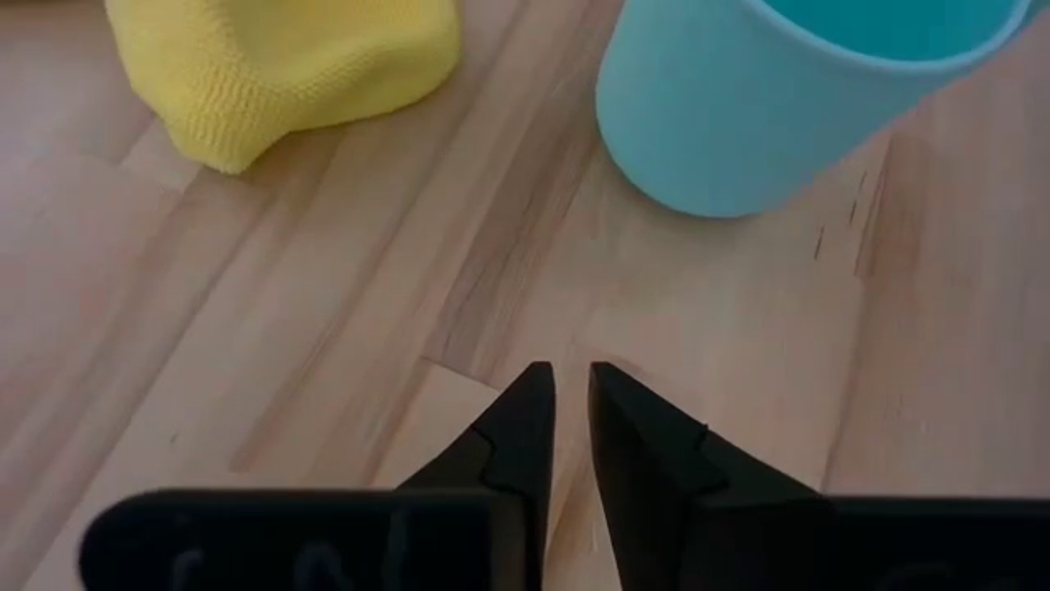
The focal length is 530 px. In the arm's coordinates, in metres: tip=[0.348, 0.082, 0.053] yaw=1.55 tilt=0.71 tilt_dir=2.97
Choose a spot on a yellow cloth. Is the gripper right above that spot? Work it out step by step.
Yellow cloth: pixel (253, 71)
Where the gripper would land: (536, 429)
Error right in the picture ~ -0.082 m
Error up in the picture ~ 0.084 m
Picture right, in the arm's axes = (cos(yaw), sin(yaw)) = (cos(1.55), sin(1.55)) = (0.021, 1.000)
Picture up, in the arm's axes = (-sin(yaw), cos(yaw)) = (-1.000, 0.021)
Move = error right * picture right + error up * picture up = -0.082 * (0.021, 1.000) + 0.084 * (-1.000, 0.021) = (-0.086, -0.080) m
New position = tip + move = (0.348, 0.082) + (-0.086, -0.080) = (0.262, 0.002) m
Distance to move = sqrt((-0.086)**2 + (-0.080)**2) = 0.117 m
Lined up (within 0.02 m)? 0.117 >= 0.02, so no
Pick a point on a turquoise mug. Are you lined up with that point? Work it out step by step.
Turquoise mug: pixel (752, 84)
Where the gripper would land: (536, 429)
Error right in the picture ~ 0.040 m
Error up in the picture ~ 0.069 m
Picture right, in the arm's axes = (cos(yaw), sin(yaw)) = (cos(1.55), sin(1.55)) = (0.021, 1.000)
Picture up, in the arm's axes = (-sin(yaw), cos(yaw)) = (-1.000, 0.021)
Move = error right * picture right + error up * picture up = 0.040 * (0.021, 1.000) + 0.069 * (-1.000, 0.021) = (-0.068, 0.041) m
New position = tip + move = (0.348, 0.082) + (-0.068, 0.041) = (0.280, 0.123) m
Distance to move = sqrt((-0.068)**2 + 0.041**2) = 0.079 m
Lined up (within 0.02 m)? 0.079 >= 0.02, so no
